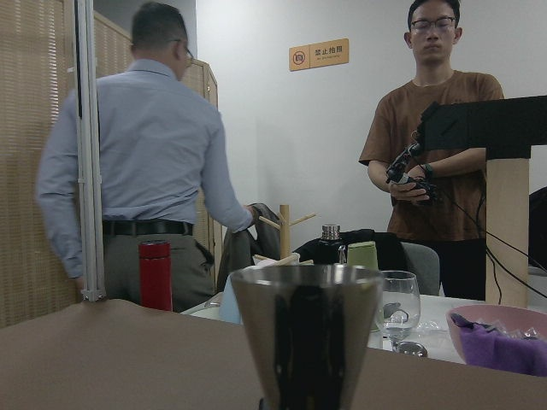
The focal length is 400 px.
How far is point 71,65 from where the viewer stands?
4.156 ft

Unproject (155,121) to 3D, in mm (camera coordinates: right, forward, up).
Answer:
(-323, 1081, 233)

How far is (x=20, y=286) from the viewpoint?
1172 millimetres

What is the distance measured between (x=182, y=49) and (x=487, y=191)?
3.177 feet

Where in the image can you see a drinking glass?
(398, 307)

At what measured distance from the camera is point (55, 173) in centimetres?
103.3

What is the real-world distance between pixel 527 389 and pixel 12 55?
1402mm

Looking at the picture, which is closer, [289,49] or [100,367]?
[100,367]

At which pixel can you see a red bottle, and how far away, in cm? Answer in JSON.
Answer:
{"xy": [155, 273], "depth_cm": 80.3}

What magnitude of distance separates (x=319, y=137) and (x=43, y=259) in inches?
71.47

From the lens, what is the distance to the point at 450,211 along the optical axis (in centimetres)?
145.1

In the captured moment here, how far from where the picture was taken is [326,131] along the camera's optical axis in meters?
2.581

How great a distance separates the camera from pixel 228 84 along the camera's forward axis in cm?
283.8

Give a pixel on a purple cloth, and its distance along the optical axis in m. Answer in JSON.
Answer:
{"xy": [499, 352], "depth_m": 0.604}

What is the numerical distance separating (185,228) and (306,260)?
43.0cm

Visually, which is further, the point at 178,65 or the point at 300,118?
the point at 300,118

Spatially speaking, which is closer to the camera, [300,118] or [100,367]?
[100,367]

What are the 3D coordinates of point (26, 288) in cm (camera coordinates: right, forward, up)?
(-74.2, 119.0, -24.3)

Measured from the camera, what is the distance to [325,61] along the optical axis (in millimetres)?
2552

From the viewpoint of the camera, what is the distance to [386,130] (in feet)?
5.184
